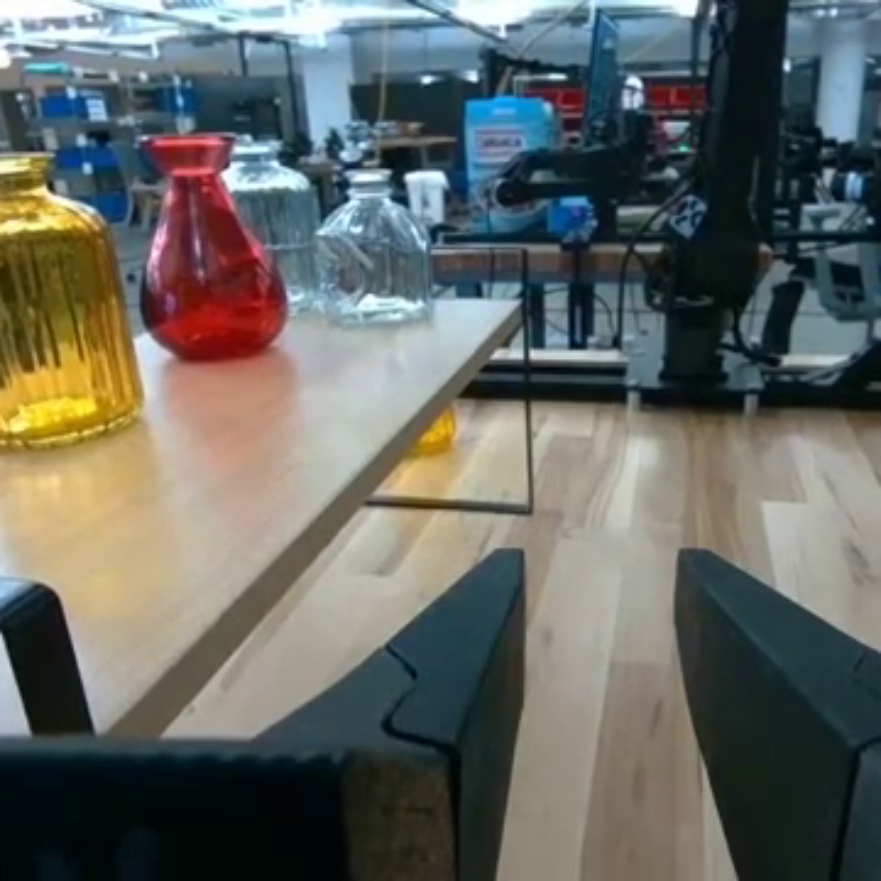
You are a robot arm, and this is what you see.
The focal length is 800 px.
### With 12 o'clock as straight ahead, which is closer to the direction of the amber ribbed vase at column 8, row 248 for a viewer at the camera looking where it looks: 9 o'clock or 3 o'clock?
9 o'clock

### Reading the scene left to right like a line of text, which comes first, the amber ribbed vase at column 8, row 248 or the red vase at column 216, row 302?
the amber ribbed vase

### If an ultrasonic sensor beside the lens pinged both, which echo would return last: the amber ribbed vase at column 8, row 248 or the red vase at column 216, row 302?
the red vase

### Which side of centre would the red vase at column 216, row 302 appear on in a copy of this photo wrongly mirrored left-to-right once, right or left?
right

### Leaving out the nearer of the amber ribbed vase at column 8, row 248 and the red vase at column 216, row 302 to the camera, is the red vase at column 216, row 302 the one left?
yes

